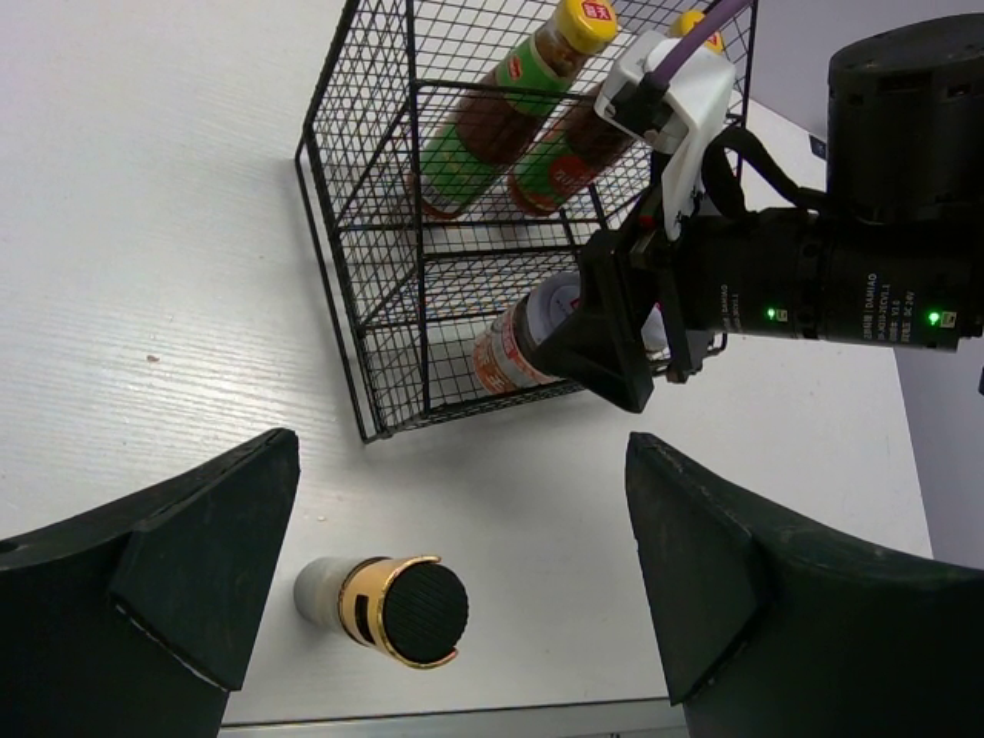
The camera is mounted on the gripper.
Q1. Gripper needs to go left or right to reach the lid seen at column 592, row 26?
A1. right

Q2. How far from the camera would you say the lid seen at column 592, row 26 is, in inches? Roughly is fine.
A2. 12

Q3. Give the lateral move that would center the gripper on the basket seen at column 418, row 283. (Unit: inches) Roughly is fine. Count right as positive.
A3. -1

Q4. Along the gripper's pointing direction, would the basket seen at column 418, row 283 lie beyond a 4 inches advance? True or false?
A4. true

